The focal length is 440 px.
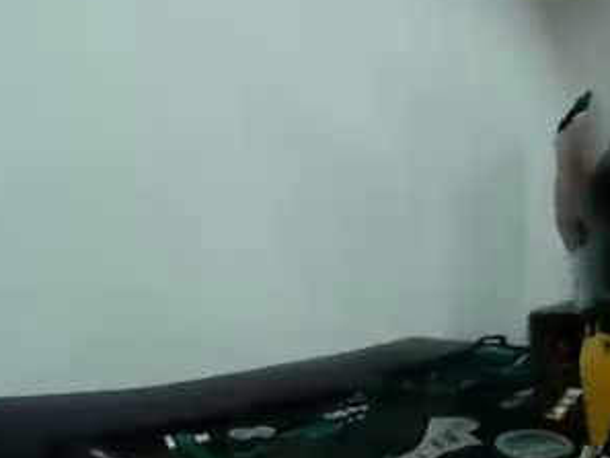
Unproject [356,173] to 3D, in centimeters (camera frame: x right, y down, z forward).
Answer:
(9.3, -9.8, 76.9)

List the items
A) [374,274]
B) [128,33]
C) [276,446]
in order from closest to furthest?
[276,446] → [128,33] → [374,274]

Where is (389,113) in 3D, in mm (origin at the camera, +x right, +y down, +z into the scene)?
(174, -229, 843)

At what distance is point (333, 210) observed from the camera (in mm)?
728

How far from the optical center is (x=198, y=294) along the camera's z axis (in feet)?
1.846

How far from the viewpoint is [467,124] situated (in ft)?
3.424

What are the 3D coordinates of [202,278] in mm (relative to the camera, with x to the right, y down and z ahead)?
(-137, 65, 568)

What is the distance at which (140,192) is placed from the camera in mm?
518

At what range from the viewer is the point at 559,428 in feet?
0.787

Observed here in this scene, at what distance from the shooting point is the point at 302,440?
0.254 meters

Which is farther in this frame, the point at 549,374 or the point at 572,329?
the point at 572,329

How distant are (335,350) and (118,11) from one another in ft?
2.053

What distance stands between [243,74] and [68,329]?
440mm

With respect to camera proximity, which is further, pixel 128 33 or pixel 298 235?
pixel 298 235

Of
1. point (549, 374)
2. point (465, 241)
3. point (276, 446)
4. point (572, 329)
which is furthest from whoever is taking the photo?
point (572, 329)

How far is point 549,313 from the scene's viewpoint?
1.273 m

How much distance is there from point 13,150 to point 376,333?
26.13 inches

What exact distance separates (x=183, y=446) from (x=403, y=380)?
0.243m

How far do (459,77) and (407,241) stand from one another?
1.646ft

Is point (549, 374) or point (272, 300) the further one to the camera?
point (272, 300)

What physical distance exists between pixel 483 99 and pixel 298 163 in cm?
72.5

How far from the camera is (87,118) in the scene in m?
0.476

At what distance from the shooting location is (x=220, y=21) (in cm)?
61.2
